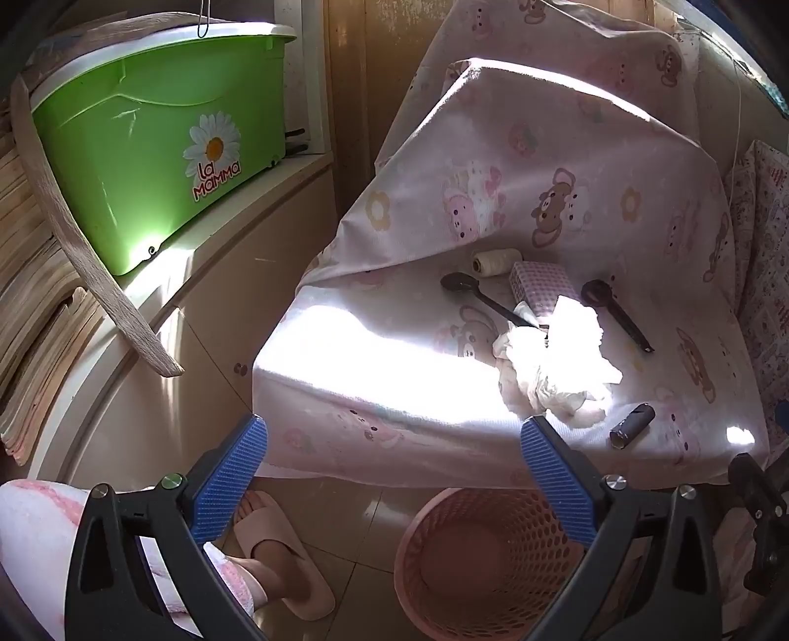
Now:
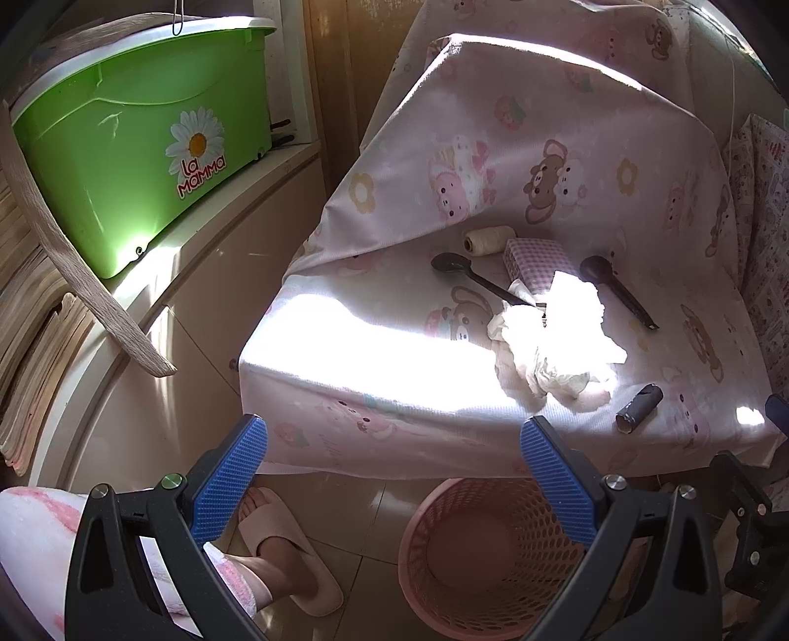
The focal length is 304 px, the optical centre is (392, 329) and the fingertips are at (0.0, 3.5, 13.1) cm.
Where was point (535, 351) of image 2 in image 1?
[537, 370]
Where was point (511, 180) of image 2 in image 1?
[520, 205]
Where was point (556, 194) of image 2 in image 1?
[562, 219]
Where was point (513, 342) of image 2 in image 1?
[516, 361]
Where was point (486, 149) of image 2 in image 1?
[499, 174]
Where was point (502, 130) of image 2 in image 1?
[515, 157]
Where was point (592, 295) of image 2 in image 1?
[592, 319]
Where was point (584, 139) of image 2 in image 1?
[591, 167]
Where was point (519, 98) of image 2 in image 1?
[532, 127]
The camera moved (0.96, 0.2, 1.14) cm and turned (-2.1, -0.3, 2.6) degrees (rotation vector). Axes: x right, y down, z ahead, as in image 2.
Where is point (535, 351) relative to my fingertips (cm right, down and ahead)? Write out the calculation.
Match in image 1: (537, 370)
Lens distortion: small
Without the rotation = (537, 370) rotated by (2.1, 0.3, -2.6) degrees = (540, 352)
Shift in x = 540 - 535 = 5 px, too small to triangulate
Estimated depth ~ 17.2 cm
Right of the camera ~ 8.8 cm
Down from the camera ~ 1.3 cm
Offset = (right, down, depth) - fingertips = (8.8, 1.3, 17.2) - (0.0, 3.5, 13.1) = (8.8, -2.2, 4.1) cm
Would closing now pinch that exact spot? no
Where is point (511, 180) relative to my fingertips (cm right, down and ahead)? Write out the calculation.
Match in image 1: (520, 205)
Lens distortion: too large to triangulate
Estimated depth ~ 23.4 cm
Right of the camera ~ 10.6 cm
Down from the camera ~ -13.4 cm
Offset = (right, down, depth) - fingertips = (10.6, -13.4, 23.4) - (0.0, 3.5, 13.1) = (10.6, -16.9, 10.3) cm
Would closing now pinch that exact spot? no
